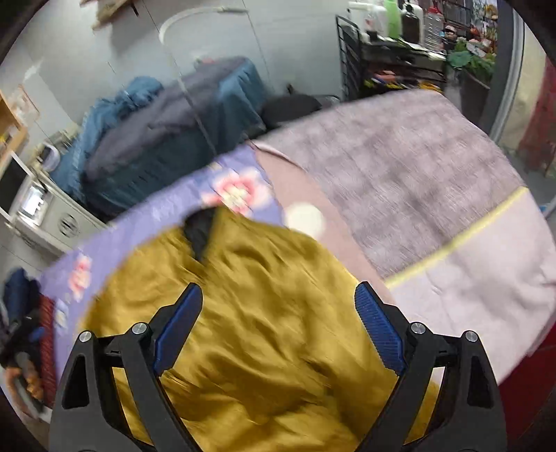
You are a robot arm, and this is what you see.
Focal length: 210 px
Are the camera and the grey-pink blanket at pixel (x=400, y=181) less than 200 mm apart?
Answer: No.
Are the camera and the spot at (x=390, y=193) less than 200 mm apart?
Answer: No.
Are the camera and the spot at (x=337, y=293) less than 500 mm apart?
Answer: Yes.
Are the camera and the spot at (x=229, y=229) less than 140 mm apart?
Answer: No.
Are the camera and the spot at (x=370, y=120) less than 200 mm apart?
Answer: No.
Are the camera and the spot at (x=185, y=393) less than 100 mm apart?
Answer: No.
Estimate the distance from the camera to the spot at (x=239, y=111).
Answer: 814 mm.
